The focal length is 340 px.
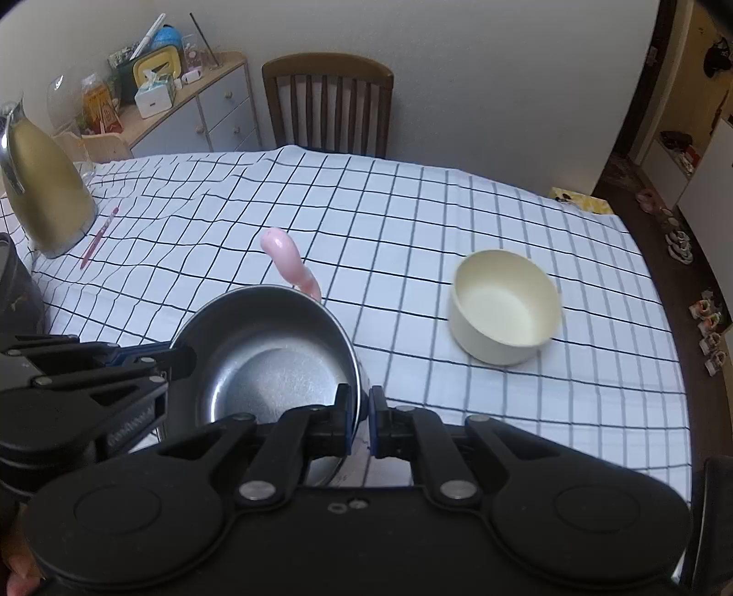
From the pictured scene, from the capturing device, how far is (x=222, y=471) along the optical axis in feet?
0.210

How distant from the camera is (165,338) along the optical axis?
1.081 ft

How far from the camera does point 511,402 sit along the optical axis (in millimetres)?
294

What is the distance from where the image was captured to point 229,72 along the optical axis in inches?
32.23

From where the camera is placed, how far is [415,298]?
359mm

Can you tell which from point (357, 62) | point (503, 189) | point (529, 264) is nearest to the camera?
point (529, 264)

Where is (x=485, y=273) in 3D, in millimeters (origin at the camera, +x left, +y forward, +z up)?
(-131, 339, 40)

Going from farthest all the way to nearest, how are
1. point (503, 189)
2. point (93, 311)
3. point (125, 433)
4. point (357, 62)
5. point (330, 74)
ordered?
point (330, 74) > point (357, 62) > point (503, 189) > point (93, 311) > point (125, 433)

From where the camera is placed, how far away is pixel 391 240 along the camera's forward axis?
40.5 centimetres

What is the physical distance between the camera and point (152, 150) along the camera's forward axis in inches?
24.78

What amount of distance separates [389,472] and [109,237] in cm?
51.8

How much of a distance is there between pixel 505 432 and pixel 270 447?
0.060 metres

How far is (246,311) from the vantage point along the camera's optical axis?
0.175 m

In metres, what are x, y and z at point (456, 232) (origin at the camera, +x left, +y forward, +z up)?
(-0.122, 0.415, 0.101)

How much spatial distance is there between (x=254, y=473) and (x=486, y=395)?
11.00 inches

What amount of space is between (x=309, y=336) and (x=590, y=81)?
1155mm

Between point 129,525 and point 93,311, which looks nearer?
point 129,525

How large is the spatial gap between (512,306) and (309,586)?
36.5cm

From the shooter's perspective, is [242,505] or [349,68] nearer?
[242,505]

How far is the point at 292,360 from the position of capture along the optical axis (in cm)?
18.4

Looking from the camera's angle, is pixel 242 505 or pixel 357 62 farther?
pixel 357 62

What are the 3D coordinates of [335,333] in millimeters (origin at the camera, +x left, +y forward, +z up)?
(11, 158, -10)

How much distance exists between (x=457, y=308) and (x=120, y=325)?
376 mm
